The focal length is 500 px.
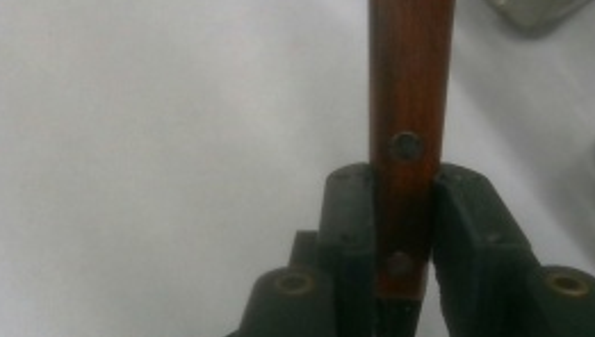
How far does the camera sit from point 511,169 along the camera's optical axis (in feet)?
0.49

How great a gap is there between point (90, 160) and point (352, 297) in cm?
13.6

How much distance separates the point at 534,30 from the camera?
0.481 ft

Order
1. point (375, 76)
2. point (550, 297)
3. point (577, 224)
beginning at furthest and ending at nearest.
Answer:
point (577, 224) > point (375, 76) > point (550, 297)

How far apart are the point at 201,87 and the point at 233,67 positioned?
13mm

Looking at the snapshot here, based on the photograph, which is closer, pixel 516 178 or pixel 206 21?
pixel 516 178

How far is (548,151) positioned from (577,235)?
0.090ft

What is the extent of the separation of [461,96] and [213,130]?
83 mm

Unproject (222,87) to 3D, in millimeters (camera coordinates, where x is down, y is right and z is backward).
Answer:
(-27, -25, -173)

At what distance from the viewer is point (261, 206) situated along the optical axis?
0.542 feet

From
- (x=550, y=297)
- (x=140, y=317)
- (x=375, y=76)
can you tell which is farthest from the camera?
(x=140, y=317)

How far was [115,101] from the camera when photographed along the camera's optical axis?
181mm

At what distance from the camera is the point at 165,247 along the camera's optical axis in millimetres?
171

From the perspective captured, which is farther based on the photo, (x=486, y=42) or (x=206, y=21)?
(x=206, y=21)

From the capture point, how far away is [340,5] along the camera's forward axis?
16.7 cm

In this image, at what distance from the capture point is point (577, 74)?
14.8 cm

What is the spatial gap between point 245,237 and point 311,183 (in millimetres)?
28

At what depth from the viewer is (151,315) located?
16.9 cm

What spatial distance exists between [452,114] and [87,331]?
14.0 cm

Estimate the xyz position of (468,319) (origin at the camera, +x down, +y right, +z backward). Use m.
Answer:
(0.022, 0.025, -0.070)

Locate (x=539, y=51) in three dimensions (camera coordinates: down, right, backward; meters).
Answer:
(-0.038, 0.078, -0.151)

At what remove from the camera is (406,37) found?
0.268ft
